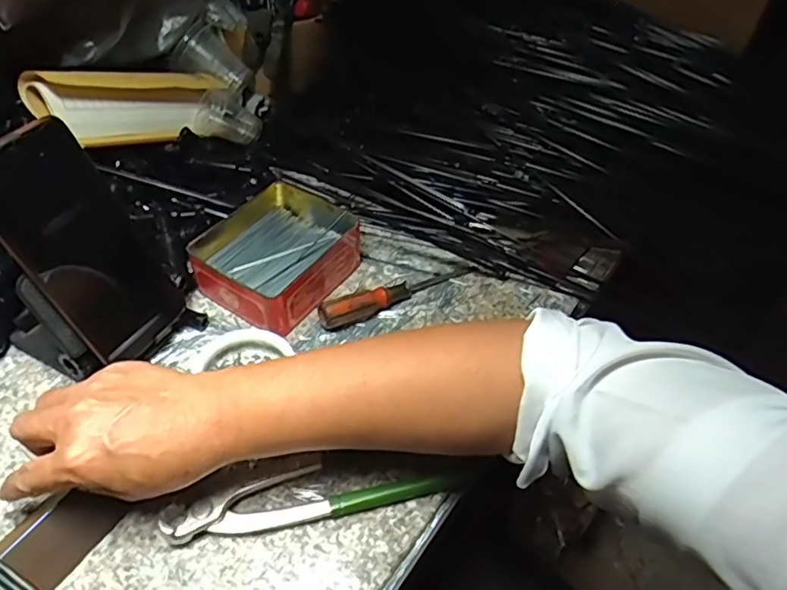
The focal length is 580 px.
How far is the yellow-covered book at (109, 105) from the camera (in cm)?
57.9
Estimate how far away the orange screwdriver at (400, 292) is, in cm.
49.7
